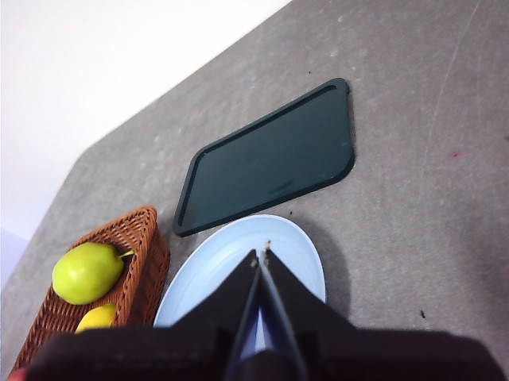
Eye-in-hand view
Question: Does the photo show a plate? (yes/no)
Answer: yes

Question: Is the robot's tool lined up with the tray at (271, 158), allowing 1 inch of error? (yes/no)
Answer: no

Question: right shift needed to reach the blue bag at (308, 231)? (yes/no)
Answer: I can't find the blue bag in this picture.

